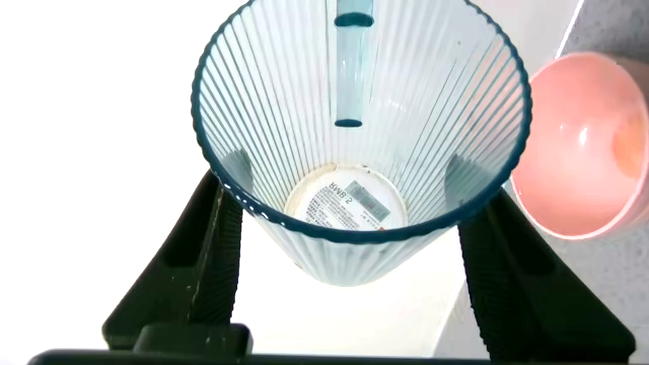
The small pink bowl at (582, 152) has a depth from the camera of 0.308 m.
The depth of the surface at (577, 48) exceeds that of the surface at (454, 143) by 0.225 m.
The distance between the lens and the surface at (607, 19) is 0.305 m.
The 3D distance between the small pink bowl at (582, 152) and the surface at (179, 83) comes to 0.429 m.
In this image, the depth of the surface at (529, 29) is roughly 0.350 m.
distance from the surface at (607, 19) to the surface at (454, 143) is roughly 0.326 m
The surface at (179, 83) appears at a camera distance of 0.382 m.
